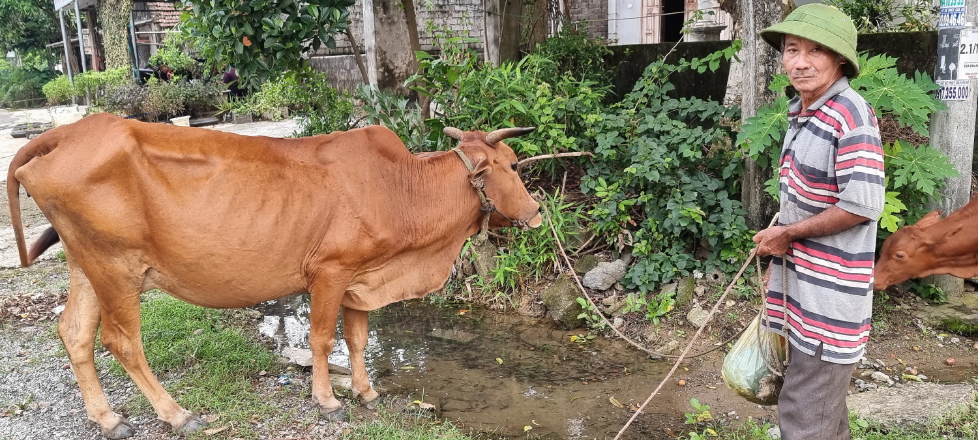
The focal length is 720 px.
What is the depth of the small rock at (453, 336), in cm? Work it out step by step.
Edge pixels: (431, 331), (474, 338)
True span ≈ 32.6 cm
Span in the image = √((474 - 431)² + (338 - 331)²) = 44 px
Distance from the camera = focal length · true span / span in the image = 720 · 32.6 / 44 = 533.5 cm
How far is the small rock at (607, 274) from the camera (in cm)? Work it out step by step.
Edge pixels: (587, 287), (621, 260)
True span ≈ 33.8 cm
Span in the image = √((621 - 587)² + (287 - 260)²) = 43 px
Distance from the camera = focal length · true span / span in the image = 720 · 33.8 / 43 = 566.0 cm
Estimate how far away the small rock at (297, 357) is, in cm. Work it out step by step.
Edge pixels: (281, 354), (312, 359)
True span ≈ 20.2 cm
Span in the image = √((312 - 281)² + (359 - 354)²) = 31 px
Distance from the camera = focal length · true span / span in the image = 720 · 20.2 / 31 = 469.2 cm
